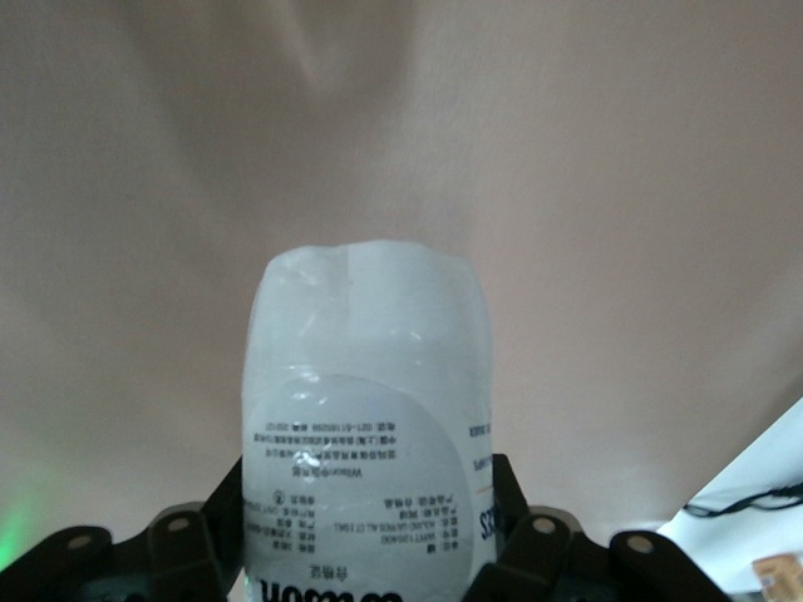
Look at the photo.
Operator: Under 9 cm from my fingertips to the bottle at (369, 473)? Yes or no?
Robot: Yes.
